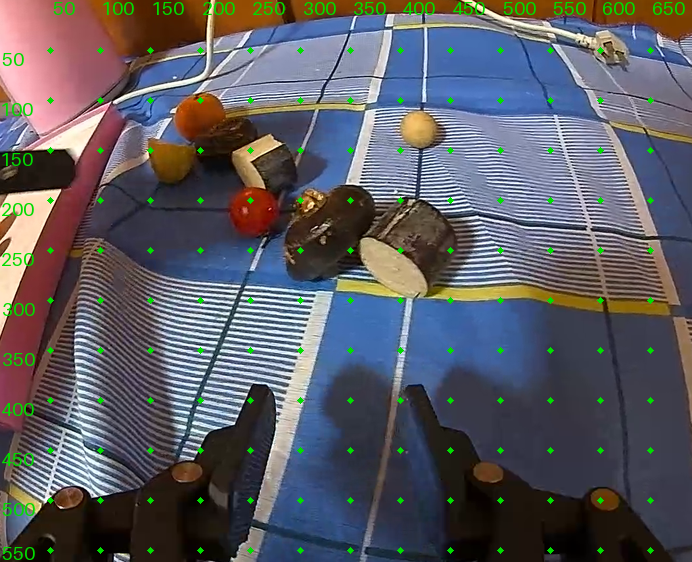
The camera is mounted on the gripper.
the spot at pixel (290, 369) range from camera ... 6 in.
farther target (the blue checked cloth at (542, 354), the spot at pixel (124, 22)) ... The spot at pixel (124, 22).
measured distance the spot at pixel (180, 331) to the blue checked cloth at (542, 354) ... 6 in.
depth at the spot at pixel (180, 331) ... 7 in.
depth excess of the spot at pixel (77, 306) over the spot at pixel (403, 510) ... 2 in.
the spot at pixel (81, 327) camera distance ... 6 in.
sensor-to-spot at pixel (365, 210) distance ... 7 in.
